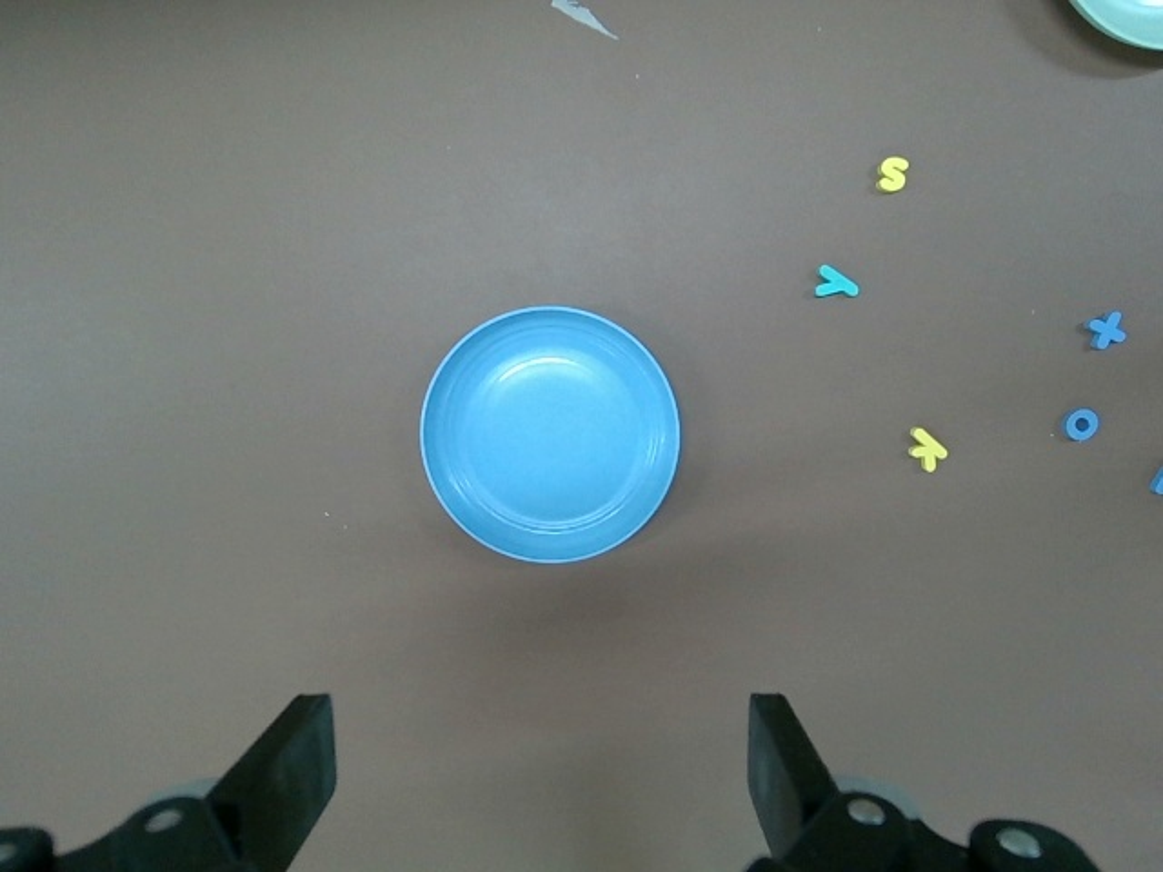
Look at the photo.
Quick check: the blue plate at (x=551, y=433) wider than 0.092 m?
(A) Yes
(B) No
(A)

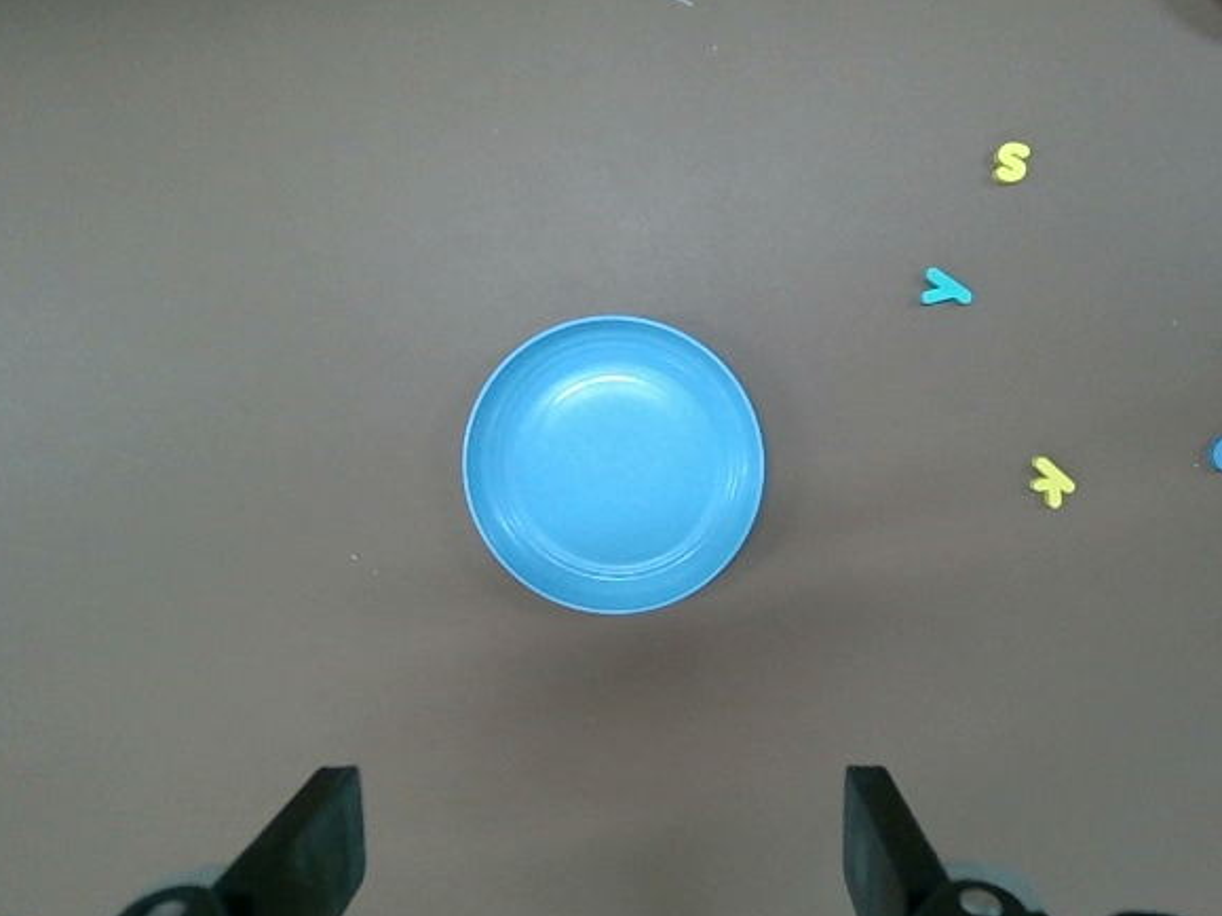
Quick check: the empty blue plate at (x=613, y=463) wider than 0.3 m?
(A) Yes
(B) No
(B)

